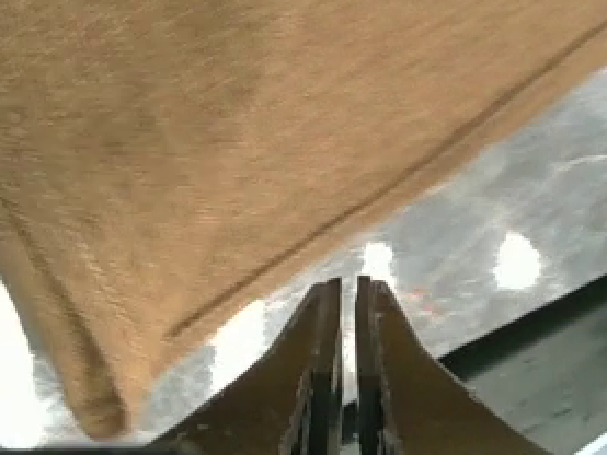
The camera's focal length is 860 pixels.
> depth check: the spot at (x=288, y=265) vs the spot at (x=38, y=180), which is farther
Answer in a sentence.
From the camera's viewpoint, the farther of the spot at (x=288, y=265) and the spot at (x=38, y=180) is the spot at (x=288, y=265).
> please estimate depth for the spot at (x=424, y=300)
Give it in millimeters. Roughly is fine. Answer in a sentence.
The spot at (x=424, y=300) lies at roughly 307 millimetres from the camera.
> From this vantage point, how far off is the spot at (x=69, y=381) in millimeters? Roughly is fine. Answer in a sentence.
In camera coordinates, the spot at (x=69, y=381) has a depth of 221 millimetres.
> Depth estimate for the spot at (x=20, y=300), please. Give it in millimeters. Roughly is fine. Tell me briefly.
The depth of the spot at (x=20, y=300) is 200 millimetres.
